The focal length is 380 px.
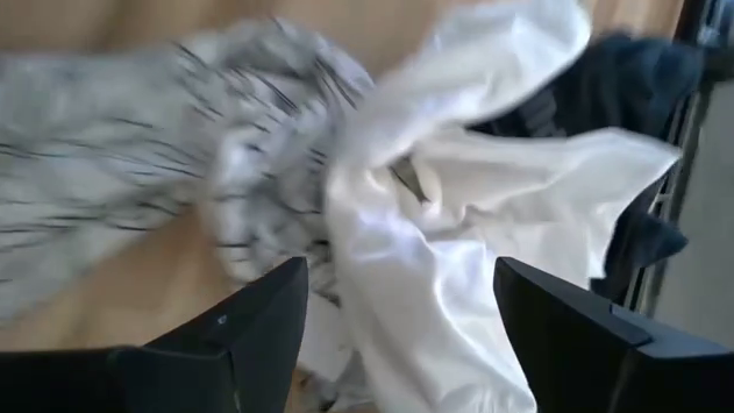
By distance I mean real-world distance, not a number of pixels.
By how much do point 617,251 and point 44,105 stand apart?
1.155 ft

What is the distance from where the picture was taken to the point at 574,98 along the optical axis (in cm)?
25.4

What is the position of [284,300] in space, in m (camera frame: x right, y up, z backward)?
(-0.018, -0.020, -0.082)

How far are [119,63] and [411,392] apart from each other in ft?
0.782

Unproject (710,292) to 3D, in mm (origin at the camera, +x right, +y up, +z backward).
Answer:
(279, -70, -300)

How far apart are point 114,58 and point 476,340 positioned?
0.249 meters

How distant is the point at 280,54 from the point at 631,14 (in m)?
0.337

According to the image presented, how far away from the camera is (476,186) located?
21.4 cm

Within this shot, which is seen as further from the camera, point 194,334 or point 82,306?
point 82,306

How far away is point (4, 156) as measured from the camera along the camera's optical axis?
0.621ft

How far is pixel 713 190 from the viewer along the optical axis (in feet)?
1.043

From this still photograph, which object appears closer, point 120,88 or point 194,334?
point 194,334

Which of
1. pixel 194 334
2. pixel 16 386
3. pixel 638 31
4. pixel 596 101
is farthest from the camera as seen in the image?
pixel 638 31

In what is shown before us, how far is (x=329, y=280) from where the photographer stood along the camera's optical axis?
212mm

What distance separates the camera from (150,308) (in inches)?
8.92

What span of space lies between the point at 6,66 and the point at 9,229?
3.22 inches

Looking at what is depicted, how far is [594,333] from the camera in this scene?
66 millimetres

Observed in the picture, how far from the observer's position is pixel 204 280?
0.236 metres

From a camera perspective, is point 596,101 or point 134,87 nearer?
point 134,87

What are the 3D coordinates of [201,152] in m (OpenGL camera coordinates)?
(-0.080, 0.026, -0.184)

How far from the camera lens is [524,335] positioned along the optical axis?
89 millimetres

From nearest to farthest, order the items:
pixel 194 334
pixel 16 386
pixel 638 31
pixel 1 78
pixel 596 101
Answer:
1. pixel 16 386
2. pixel 194 334
3. pixel 1 78
4. pixel 596 101
5. pixel 638 31

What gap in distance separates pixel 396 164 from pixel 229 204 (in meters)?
0.090
